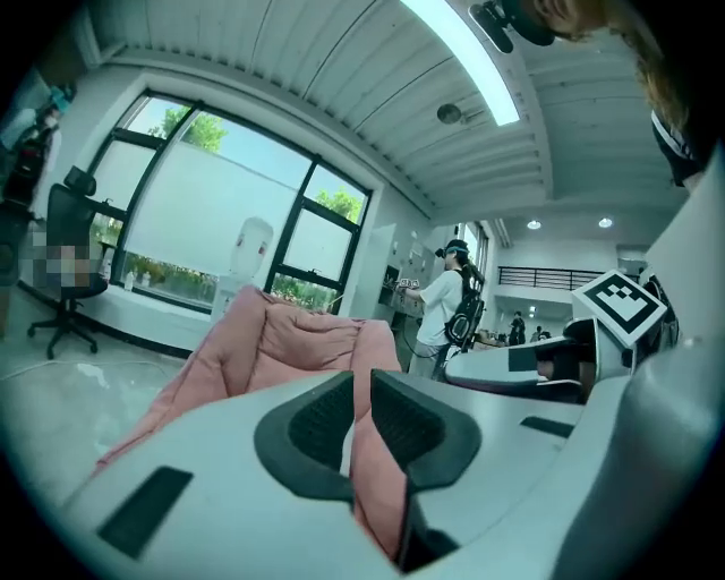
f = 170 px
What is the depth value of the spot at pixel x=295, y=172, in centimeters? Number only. 180.6
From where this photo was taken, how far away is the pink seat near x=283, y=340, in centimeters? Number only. 57.2
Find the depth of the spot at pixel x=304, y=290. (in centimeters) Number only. 203.6
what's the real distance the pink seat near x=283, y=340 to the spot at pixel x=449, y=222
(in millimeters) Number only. 3041
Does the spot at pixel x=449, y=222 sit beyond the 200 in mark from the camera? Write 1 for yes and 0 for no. 0
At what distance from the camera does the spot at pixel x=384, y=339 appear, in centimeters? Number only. 66.3
